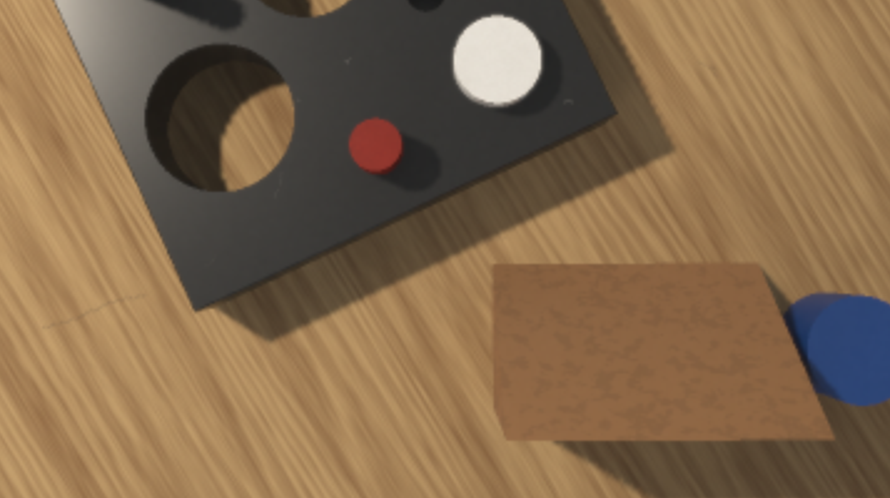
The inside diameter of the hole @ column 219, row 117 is 0.04 meters.
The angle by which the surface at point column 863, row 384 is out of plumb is 90°.
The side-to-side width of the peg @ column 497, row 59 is 0.02 meters.
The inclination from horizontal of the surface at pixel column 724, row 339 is 60°.
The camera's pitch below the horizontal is 89°.
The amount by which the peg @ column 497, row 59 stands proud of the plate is 0.01 meters.
